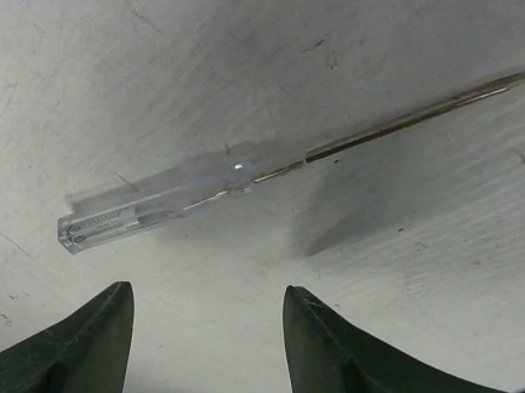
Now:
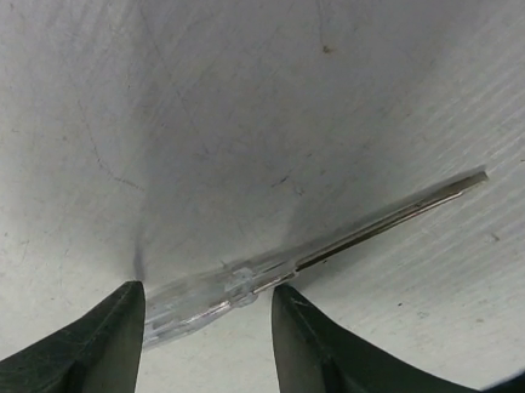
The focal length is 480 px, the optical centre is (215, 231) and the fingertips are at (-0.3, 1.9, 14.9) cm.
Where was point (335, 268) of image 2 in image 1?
[345, 171]
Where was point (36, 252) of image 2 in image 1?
[23, 101]
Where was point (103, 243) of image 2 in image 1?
[100, 100]
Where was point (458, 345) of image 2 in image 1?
[447, 289]
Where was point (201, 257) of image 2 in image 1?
[205, 134]
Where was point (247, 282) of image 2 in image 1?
[249, 170]
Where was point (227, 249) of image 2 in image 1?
[235, 127]
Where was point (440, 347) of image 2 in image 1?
[428, 290]
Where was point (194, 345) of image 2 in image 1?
[172, 248]
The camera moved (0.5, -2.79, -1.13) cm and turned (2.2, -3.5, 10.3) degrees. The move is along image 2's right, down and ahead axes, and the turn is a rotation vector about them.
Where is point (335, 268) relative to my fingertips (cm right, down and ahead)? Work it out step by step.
In image 1: (345, 171)
Lens distortion: small
Without the rotation = (345, 171) rotated by (-2.2, 3.5, -10.3) degrees = (365, 163)
Disparity in y = 163 - 268 = -105 px
Pixels from centre = 163 - 231 = -68 px
Depth = (focal length · move down - pixels from centre · move ahead) / disparity = (480 · (-2.79) - (-68) · (-1.13)) / (-105) = (-1339.2 - 76.84) / (-105) = -1416.04 / (-105) = 13.5 cm
Right of the camera = (x - centre x) · depth / focal length = (335 - 215) · 13.5 / 480 = 3.4 cm
Down from the camera = (y - centre y) · depth / focal length = (268 - 231) · 13.5 / 480 = 1.0 cm
Offset = (right, down, depth) - fingertips = (3.4, 1.0, 13.5) - (-0.3, 1.9, 14.9) = (3.7, -0.9, -1.4) cm
If I closed now, would that point be between the fingertips? maybe
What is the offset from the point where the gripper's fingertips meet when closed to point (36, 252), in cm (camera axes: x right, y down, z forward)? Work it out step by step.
In image 1: (23, 101)
Lens distortion: small
Without the rotation = (23, 101) rotated by (-2.2, 3.5, -10.3) degrees = (40, 156)
Disparity in y = 156 - 252 = -96 px
Pixels from centre = 156 - 231 = -75 px
Depth = (focal length · move down - pixels from centre · move ahead) / disparity = (480 · (-2.79) - (-75) · (-1.13)) / (-96) = (-1339.2 - 84.75) / (-96) = -1423.95 / (-96) = 14.8 cm
Right of the camera = (x - centre x) · depth / focal length = (36 - 215) · 14.8 / 480 = -5.5 cm
Down from the camera = (y - centre y) · depth / focal length = (252 - 231) · 14.8 / 480 = 0.6 cm
Offset = (right, down, depth) - fingertips = (-5.5, 0.6, 14.8) - (-0.3, 1.9, 14.9) = (-5.2, -1.3, -0.1) cm
If I closed now, would that point be between the fingertips? no
